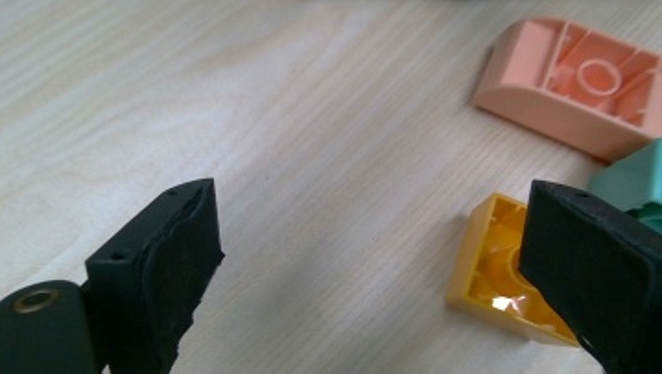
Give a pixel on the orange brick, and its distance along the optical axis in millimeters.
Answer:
(498, 279), 109 millimeters

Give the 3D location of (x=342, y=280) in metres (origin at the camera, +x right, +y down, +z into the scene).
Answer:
(0.004, 0.030, 0.128)

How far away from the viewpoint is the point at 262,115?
146 millimetres

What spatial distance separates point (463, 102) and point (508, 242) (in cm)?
5.7

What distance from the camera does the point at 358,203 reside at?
13.6cm

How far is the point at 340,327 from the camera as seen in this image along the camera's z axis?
4.85 inches

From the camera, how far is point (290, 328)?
4.85 inches

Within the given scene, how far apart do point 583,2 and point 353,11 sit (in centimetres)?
9.6

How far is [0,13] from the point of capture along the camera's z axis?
0.16 m

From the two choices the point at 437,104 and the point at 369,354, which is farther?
the point at 437,104

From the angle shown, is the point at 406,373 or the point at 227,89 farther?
the point at 227,89

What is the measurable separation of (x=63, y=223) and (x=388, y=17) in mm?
140

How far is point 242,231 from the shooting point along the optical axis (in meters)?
0.13

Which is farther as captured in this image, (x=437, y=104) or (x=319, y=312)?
(x=437, y=104)

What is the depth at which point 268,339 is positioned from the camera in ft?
0.40

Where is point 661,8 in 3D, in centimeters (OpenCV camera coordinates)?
(13.6, -7.4, 16.2)

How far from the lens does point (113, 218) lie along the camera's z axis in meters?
0.13

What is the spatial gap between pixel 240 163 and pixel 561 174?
11.3 centimetres
